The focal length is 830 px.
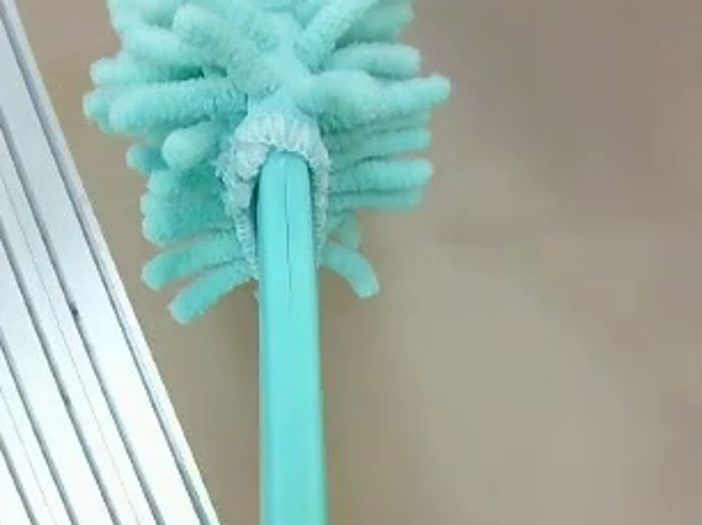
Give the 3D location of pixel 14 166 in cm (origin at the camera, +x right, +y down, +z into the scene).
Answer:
(-23.9, -7.4, 56.1)

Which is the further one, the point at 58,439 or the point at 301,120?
the point at 58,439

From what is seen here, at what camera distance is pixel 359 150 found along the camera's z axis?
0.535 feet

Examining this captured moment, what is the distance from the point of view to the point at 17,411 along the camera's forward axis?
0.546m

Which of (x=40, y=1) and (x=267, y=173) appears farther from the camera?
(x=40, y=1)

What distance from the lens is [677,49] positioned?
16.75 inches

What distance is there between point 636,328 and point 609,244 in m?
0.046

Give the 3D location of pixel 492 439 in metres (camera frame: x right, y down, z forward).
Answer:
(0.072, 0.088, 0.410)

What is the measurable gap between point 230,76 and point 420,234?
27.7 centimetres

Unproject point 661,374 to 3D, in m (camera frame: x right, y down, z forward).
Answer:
(0.163, 0.054, 0.411)

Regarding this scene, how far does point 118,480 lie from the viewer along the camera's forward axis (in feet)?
1.779

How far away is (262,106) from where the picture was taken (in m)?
0.147

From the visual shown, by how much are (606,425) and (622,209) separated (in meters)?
0.111

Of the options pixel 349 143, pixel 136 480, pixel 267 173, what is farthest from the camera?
pixel 136 480

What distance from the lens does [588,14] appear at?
427 mm

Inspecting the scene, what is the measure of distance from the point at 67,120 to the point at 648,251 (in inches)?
12.35

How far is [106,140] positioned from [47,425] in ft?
0.760

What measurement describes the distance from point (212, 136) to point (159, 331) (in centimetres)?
28.0

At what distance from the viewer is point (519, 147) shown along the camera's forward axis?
422mm

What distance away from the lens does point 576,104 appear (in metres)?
0.424

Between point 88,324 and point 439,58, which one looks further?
point 88,324

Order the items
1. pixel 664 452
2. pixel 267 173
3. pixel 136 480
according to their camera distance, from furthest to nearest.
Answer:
pixel 136 480 → pixel 664 452 → pixel 267 173

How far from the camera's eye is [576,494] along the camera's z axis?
40.7 centimetres
